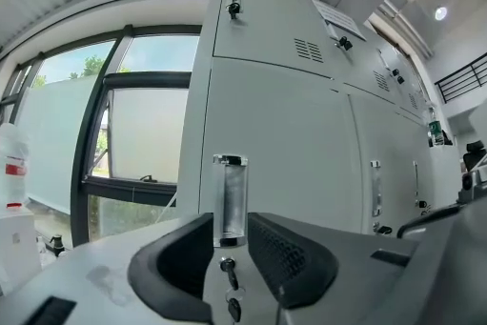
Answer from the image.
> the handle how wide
about 1.5 inches
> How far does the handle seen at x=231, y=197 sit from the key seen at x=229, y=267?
about 3.2 inches
